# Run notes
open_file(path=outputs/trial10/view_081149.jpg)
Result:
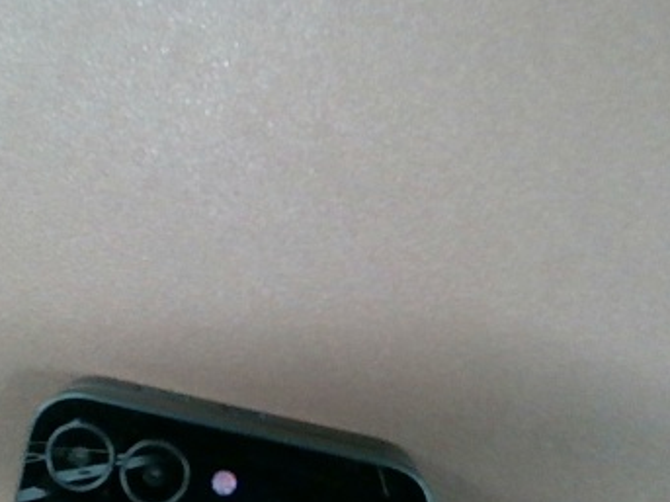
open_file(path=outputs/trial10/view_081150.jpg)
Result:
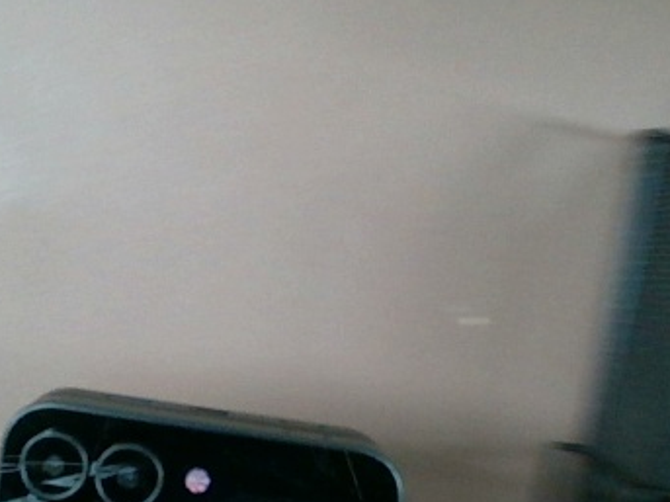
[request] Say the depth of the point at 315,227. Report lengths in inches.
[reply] 12.2
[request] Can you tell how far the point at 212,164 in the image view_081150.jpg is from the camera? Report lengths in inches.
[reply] 11.9
